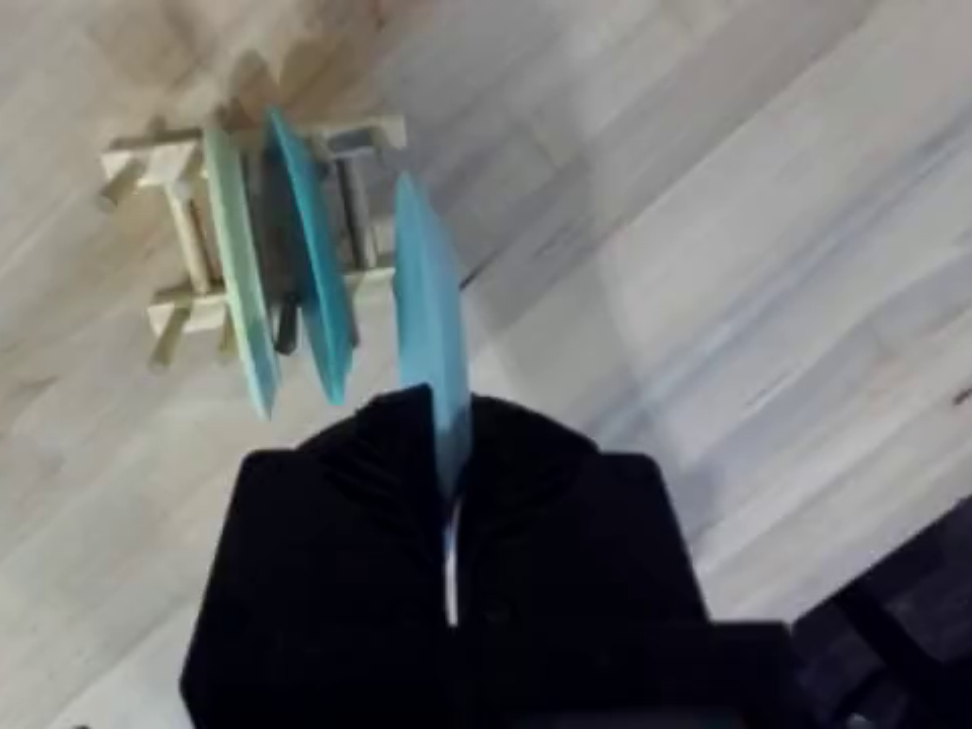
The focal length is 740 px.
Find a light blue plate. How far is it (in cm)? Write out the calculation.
Pixel: (314, 252)
Opposite edges: (285, 121), (343, 394)
Size in pixels = √((343 - 285)² + (394 - 121)²) = 279 px
Actual size ≈ 9.3 cm
Depth = focal length · actual size / size in pixels = 740 · 9.3 / 279 = 24.7 cm
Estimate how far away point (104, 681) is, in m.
0.433
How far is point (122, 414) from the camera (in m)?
0.365
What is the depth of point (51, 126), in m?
0.307
